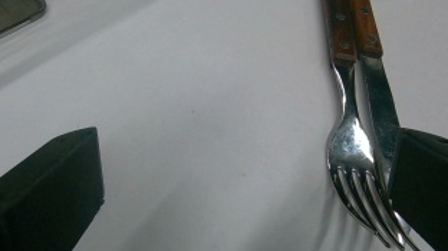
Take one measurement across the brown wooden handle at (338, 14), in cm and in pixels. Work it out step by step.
True size ≈ 1.5 cm
Edge pixels: (325, 17), (348, 13)
Size in pixels = sqrt((348 - 325)^2 + (17 - 13)^2) = 23 px
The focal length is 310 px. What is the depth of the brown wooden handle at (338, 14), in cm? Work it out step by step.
Depth = focal length * true size / size in pixels = 310 * 1.5 / 23 = 20.2 cm
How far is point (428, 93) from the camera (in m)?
0.180
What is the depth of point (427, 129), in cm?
16.4
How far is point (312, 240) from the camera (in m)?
0.124
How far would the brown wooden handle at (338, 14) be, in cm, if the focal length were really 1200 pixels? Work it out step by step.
Depth = focal length * true size / size in pixels = 1200 * 1.5 / 23 = 78.3 cm
